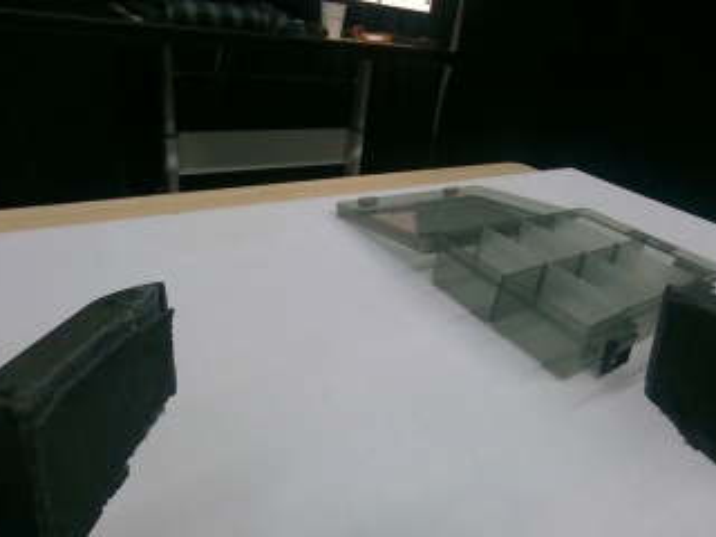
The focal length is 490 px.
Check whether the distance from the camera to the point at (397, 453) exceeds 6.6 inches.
yes
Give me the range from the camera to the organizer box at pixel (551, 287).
Roughly 13.3 inches from the viewpoint.
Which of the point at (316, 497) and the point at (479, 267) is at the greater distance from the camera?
My answer is the point at (479, 267).
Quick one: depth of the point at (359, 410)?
Its depth is about 9.9 inches.
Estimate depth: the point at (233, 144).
Looks like 60.0 inches.
